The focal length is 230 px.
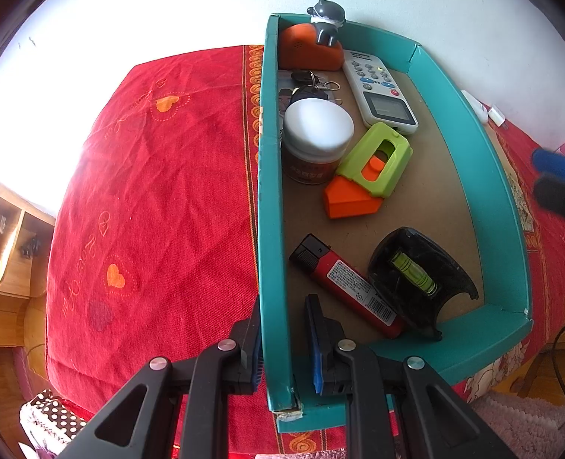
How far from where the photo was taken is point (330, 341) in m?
0.08

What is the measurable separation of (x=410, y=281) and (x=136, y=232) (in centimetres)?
17.6

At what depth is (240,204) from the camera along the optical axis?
147 millimetres

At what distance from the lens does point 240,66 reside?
196 millimetres

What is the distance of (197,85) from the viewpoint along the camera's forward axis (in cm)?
18.5

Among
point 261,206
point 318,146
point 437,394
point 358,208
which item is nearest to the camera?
point 437,394

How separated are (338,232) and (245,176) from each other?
73mm

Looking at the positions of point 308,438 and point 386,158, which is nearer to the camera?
point 308,438

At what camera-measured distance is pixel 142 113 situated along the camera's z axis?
17.2cm

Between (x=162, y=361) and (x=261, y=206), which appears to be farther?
(x=261, y=206)

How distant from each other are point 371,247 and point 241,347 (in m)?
0.10

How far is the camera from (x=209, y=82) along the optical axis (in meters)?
0.19

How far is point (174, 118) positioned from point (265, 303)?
0.18 metres

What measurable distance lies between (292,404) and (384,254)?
8.9 cm

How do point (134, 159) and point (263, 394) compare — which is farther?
point (134, 159)

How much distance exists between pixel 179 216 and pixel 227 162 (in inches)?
2.00

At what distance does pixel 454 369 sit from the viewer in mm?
74

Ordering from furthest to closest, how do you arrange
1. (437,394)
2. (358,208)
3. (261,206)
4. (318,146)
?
(358,208)
(318,146)
(261,206)
(437,394)

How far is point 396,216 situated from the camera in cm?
14.9

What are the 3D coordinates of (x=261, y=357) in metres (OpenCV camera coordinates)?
(-0.008, 0.049, 0.078)

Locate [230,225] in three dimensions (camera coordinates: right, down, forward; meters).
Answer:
(-0.033, -0.003, 0.143)

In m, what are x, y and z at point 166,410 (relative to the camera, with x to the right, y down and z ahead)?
(-0.037, 0.056, 0.048)

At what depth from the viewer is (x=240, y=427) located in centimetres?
10.1
